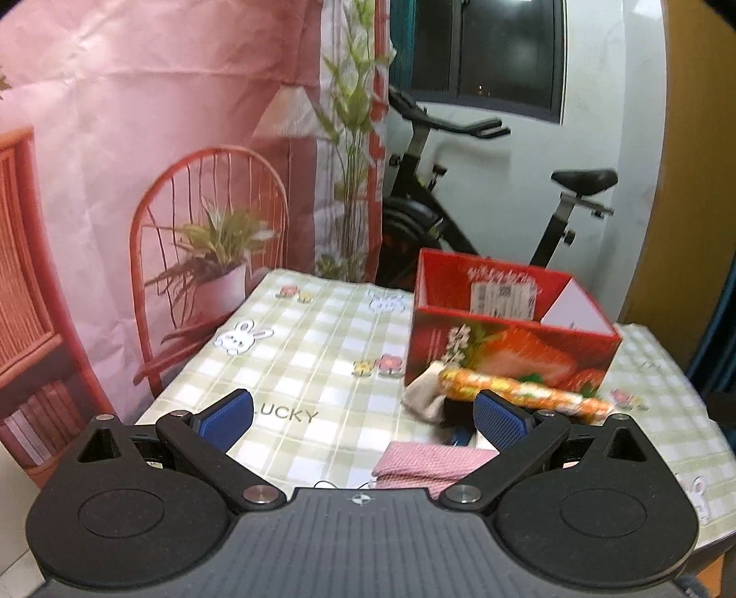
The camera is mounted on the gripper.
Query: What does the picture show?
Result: It shows a robot gripper in front of a table holding an open red box and several cloth items, with an exercise bike behind.
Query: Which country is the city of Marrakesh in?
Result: Morocco
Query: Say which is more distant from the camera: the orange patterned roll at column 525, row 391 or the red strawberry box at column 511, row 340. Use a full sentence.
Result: Looking at the orange patterned roll at column 525, row 391 and the red strawberry box at column 511, row 340, the one further back is the red strawberry box.
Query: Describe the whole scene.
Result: A black two-fingered gripper with blue pads reaches toward a table with a checked, bunny-print cover. On the table are an open red box, a long orange patterned item and some cloths. Behind it are an exercise bike, a dark window and a pink printed backdrop showing a chair and plants.
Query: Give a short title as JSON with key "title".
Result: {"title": "Gripper Facing a Table With a Red Box"}
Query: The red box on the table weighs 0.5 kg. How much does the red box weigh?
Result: The red box weighs 0.5 kg.
